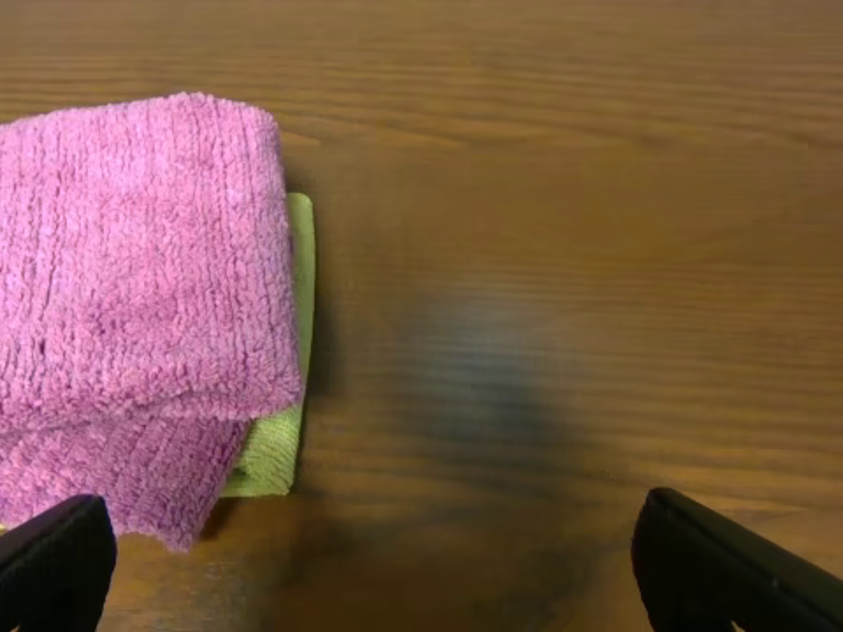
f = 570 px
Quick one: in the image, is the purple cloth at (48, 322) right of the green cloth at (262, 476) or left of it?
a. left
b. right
a. left

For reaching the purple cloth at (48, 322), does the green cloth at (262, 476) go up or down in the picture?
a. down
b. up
b. up

